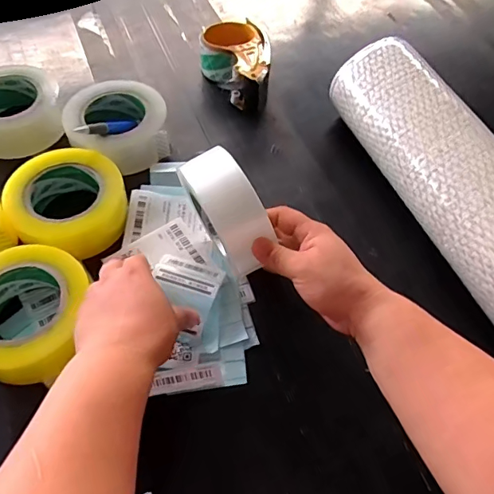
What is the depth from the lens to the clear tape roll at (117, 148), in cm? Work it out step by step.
Edges: (61, 118), (166, 118)
Physical size across the view ≈ 13.0 cm
Size in the image = 166 - 61 = 105 px
Focal length ≈ 460 px
Distance = focal length · physical size / size in the image = 460 · 13.0 / 105 = 57.0 cm
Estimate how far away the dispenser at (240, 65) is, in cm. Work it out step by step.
Edges: (247, 18), (247, 112)
Physical size across the view ≈ 13.4 cm
Size in the image = 112 - 18 = 94 px
Distance = focal length · physical size / size in the image = 460 · 13.4 / 94 = 65.6 cm
